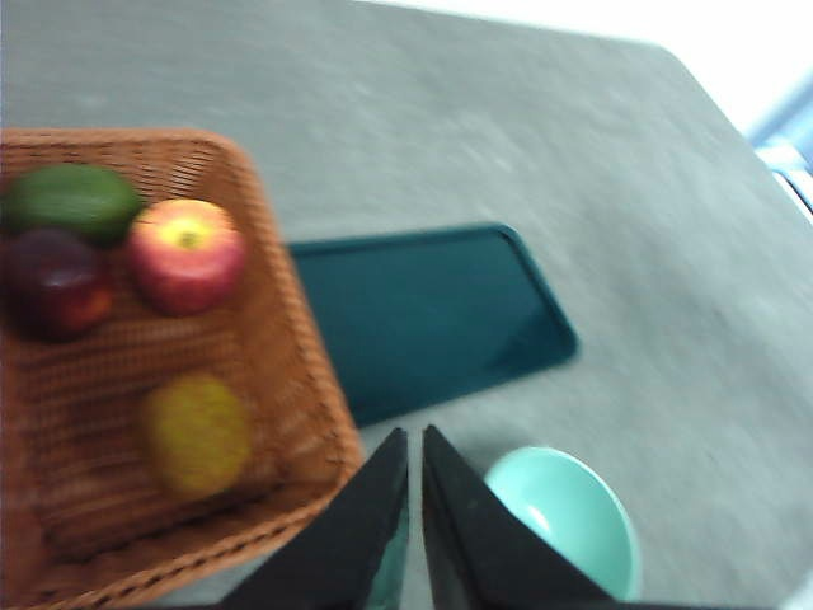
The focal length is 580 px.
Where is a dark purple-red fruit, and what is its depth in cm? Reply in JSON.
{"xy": [53, 282], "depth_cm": 32.0}
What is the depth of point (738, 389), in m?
0.61
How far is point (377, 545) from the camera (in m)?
0.08
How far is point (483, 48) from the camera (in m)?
0.79
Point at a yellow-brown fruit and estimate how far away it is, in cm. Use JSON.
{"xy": [198, 432], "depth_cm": 31.8}
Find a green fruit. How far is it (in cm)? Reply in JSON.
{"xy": [69, 201], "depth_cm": 35.0}
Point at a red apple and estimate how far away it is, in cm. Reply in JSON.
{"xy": [186, 253], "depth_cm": 35.1}
